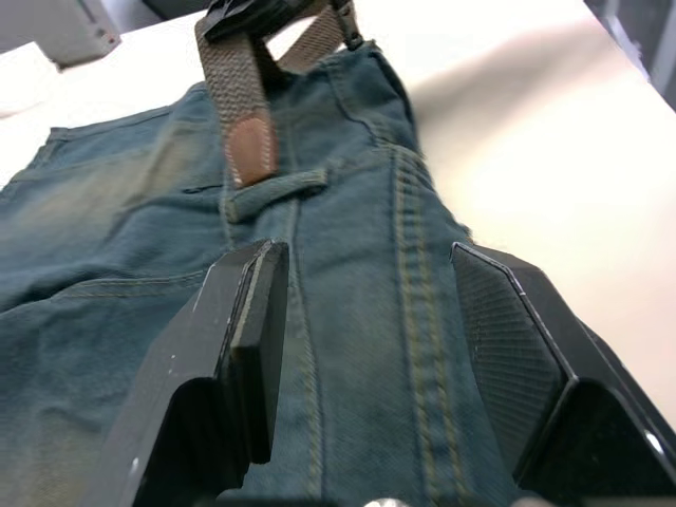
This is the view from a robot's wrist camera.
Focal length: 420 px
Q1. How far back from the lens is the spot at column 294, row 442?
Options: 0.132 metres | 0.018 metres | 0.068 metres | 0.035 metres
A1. 0.132 metres

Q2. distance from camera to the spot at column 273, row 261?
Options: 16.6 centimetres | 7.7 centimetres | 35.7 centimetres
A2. 7.7 centimetres

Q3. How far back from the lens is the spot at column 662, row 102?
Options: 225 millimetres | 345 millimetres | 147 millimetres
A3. 225 millimetres

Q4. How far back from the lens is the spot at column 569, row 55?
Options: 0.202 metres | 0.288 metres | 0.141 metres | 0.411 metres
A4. 0.288 metres

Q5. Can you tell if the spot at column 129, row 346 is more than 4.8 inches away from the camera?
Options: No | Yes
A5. Yes

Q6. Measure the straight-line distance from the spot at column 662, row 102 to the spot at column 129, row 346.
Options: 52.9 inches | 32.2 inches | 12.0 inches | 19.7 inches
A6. 12.0 inches

